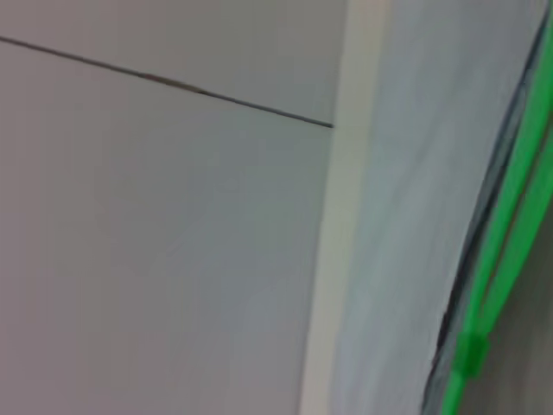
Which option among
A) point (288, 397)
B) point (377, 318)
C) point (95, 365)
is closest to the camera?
point (377, 318)

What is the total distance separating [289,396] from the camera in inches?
16.02

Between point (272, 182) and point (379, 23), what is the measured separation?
0.146 metres

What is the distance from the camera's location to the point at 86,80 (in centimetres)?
37.6

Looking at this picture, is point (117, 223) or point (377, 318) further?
point (117, 223)

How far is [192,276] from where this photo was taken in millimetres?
387

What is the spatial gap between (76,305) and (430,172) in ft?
0.807

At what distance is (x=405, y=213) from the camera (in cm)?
31.3

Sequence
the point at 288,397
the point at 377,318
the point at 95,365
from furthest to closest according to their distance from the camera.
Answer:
the point at 288,397, the point at 95,365, the point at 377,318

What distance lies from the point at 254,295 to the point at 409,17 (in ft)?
0.751

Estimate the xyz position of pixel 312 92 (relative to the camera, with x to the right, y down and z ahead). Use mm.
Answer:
(34, -96, 433)

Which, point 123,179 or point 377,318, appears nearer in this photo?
point 377,318

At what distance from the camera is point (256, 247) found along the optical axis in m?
0.404

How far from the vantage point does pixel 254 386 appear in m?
0.398

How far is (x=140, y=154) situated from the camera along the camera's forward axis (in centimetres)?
38.3

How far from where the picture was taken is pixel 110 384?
363mm

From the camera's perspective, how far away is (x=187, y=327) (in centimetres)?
38.3

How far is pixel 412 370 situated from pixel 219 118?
23.0 centimetres

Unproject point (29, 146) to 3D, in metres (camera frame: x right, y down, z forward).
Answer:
(-0.163, -0.043, 0.360)

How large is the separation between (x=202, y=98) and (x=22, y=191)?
0.471 feet

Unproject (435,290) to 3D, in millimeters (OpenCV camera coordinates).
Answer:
(85, 42, 273)

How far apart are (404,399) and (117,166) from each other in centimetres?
24.3
